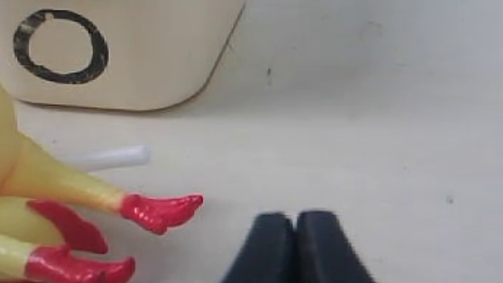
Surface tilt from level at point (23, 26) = 86°
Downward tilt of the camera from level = 36°
